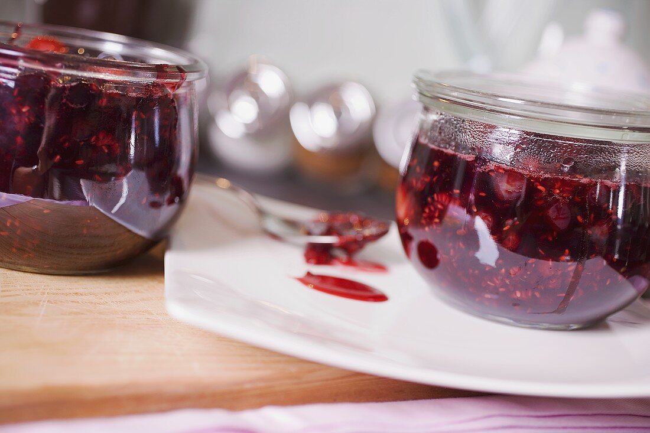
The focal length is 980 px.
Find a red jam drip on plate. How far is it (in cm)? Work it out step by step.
Location: (343, 288)
Endpoints: (296, 278), (387, 298)
Size in pixels = sqrt((387 - 296)**2 + (298 - 278)**2) = 93 px
True size ~ 3.3 cm
Distance = focal length * true size / size in pixels = 980 * 3.3 / 93 = 34.8 cm
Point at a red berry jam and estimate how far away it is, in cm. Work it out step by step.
Location: (346, 238)
Endpoints: (307, 244), (387, 232)
Size in pixels = sqrt((387 - 307)**2 + (244 - 232)**2) = 81 px
True size ~ 3.2 cm
Distance = focal length * true size / size in pixels = 980 * 3.2 / 81 = 38.7 cm
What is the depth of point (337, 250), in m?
0.389
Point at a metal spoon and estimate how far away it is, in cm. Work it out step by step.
Location: (293, 225)
Endpoints: (197, 179), (380, 237)
Size in pixels = sqrt((380 - 197)**2 + (237 - 179)**2) = 192 px
True size ~ 7.9 cm
Distance = focal length * true size / size in pixels = 980 * 7.9 / 192 = 40.3 cm
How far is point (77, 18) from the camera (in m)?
0.490
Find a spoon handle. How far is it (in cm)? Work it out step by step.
Location: (234, 189)
Endpoints: (196, 173), (265, 212)
Size in pixels = sqrt((265 - 196)**2 + (212 - 173)**2) = 79 px
True size ~ 3.4 cm
Distance = focal length * true size / size in pixels = 980 * 3.4 / 79 = 42.2 cm
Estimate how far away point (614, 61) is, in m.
0.442
